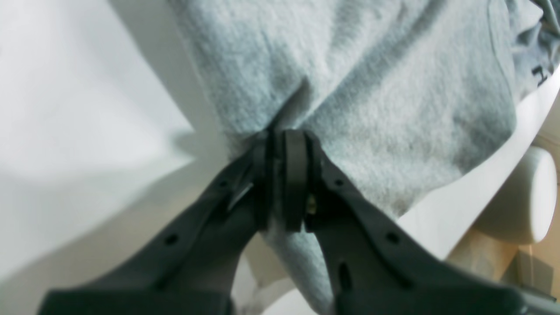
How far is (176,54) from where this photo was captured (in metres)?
0.104

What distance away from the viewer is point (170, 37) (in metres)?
0.104

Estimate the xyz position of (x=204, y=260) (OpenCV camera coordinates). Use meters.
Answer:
(-0.022, 0.028, 0.066)

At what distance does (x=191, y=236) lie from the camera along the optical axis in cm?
6.2

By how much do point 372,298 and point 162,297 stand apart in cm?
3.6

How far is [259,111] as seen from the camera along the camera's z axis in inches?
4.25

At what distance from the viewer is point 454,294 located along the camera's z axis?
42mm

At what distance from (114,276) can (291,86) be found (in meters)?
0.096

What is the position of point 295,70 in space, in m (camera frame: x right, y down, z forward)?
(0.005, -0.042, 0.112)

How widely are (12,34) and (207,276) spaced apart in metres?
0.110

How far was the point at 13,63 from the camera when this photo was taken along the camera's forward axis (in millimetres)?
84

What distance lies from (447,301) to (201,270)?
0.057m

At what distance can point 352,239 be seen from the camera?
0.071 metres

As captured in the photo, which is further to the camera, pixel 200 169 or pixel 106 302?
pixel 200 169

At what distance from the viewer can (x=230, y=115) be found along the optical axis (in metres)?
0.105

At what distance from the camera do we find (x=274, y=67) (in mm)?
109

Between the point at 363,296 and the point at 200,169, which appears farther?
the point at 200,169

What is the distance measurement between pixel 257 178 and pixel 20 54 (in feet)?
0.320

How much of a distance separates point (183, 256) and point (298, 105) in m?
0.083

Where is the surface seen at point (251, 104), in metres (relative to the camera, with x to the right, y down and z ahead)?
(-0.015, -0.025, 0.106)
